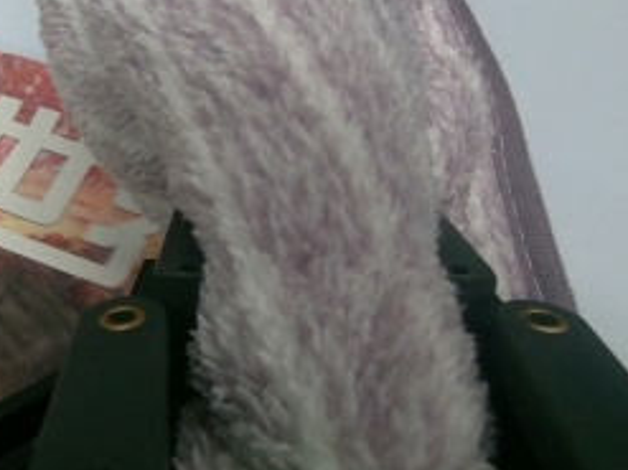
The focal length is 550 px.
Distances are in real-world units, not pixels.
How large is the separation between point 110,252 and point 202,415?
71 mm

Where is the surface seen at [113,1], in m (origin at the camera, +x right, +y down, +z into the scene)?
(-0.031, -0.036, 0.080)

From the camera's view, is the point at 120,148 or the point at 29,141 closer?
the point at 120,148

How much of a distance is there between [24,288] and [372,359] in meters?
0.092

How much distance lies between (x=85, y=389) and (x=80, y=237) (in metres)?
0.081

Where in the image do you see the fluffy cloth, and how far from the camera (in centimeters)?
[316,224], 7.3 centimeters

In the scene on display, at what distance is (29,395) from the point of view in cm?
6.5

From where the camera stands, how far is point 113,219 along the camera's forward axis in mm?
132

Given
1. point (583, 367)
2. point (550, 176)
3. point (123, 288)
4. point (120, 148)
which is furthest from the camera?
point (550, 176)

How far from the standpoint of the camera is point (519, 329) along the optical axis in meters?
0.073

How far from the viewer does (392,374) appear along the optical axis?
6.7 centimetres

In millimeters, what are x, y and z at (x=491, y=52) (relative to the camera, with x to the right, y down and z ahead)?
(65, -68, 209)

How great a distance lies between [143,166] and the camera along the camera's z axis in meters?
0.092

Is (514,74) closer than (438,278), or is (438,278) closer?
(438,278)

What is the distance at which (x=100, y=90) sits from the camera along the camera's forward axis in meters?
0.088

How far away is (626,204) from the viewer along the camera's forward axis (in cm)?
18.9

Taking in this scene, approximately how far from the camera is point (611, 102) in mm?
210
